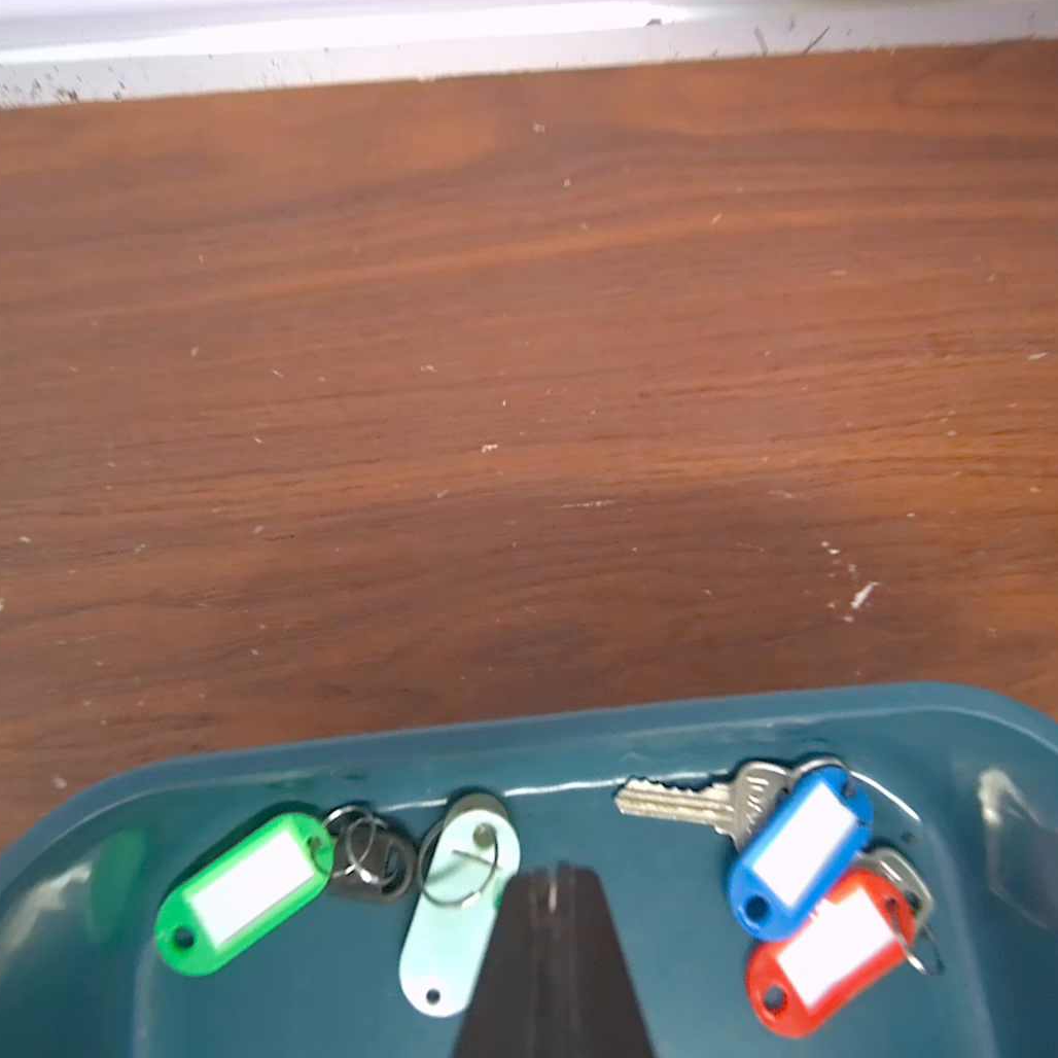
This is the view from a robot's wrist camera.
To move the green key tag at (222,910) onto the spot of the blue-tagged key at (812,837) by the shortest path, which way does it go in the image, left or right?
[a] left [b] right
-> [b]
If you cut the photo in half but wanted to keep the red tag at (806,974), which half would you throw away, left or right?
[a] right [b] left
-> [b]
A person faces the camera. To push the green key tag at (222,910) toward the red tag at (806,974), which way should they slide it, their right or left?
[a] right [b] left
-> [b]
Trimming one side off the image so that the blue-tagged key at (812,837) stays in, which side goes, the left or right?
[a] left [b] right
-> [a]
